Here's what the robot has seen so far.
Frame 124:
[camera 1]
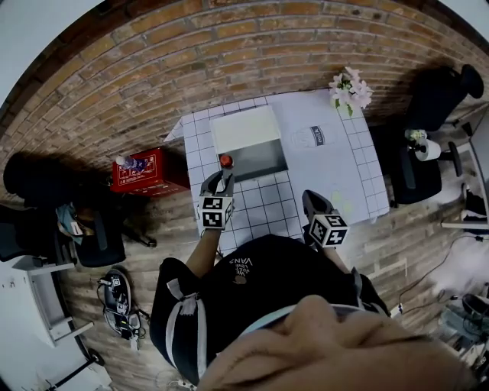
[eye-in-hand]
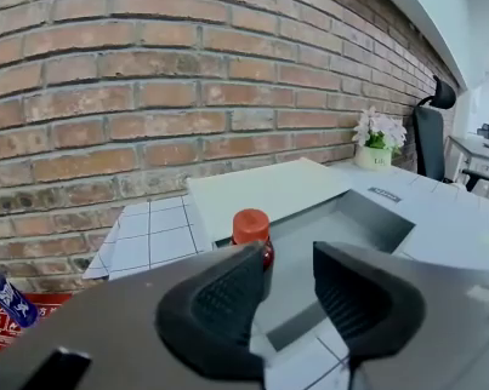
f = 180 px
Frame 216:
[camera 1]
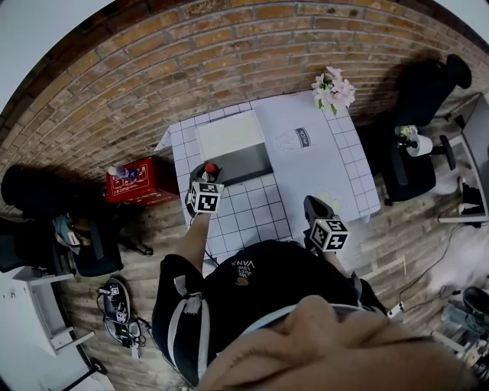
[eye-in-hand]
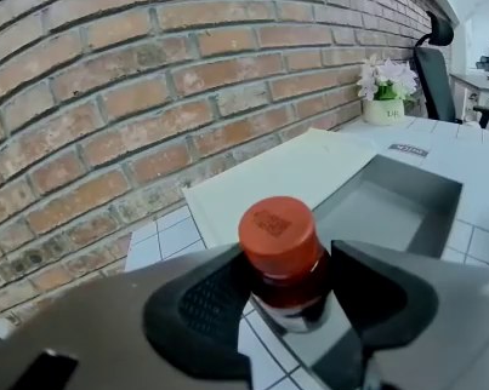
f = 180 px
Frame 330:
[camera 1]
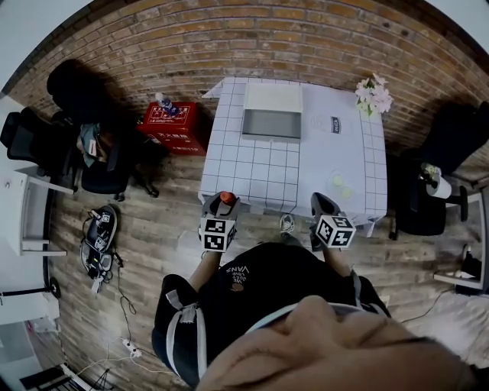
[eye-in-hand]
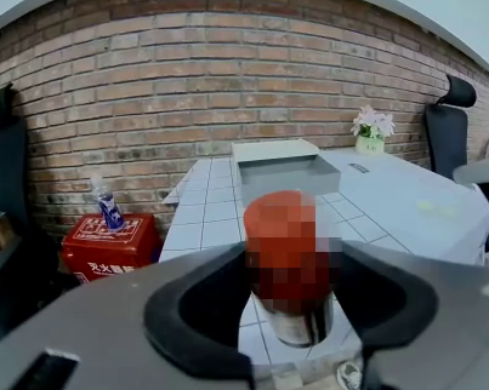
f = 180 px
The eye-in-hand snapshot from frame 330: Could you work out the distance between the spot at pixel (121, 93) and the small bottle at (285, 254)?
30.4 inches
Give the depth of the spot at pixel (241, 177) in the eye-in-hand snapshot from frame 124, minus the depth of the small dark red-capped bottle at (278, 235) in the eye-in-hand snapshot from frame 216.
9.6 inches
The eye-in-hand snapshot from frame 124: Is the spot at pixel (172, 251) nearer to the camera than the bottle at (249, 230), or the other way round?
The bottle at (249, 230)
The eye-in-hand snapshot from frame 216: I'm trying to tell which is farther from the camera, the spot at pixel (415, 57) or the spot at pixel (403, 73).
The spot at pixel (415, 57)
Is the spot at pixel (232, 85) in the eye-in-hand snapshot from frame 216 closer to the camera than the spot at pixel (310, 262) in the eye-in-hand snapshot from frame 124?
No
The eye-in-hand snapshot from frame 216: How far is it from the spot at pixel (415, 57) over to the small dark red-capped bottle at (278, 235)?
39.4 inches
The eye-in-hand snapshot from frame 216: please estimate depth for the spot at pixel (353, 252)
3.1 inches
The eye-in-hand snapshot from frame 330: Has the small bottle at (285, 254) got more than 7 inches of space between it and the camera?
No
